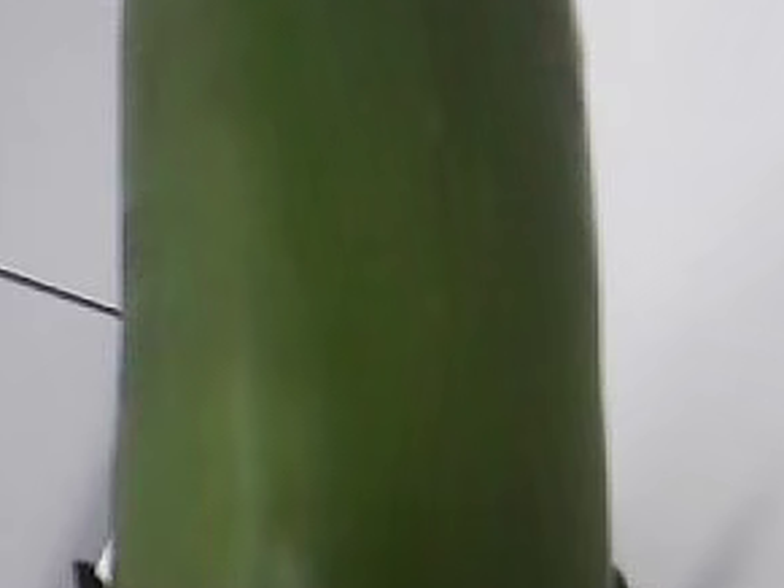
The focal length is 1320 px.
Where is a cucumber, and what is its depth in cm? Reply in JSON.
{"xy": [362, 586], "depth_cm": 8.9}
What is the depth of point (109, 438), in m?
0.803
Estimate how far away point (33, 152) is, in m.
0.708
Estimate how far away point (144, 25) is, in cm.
9.9
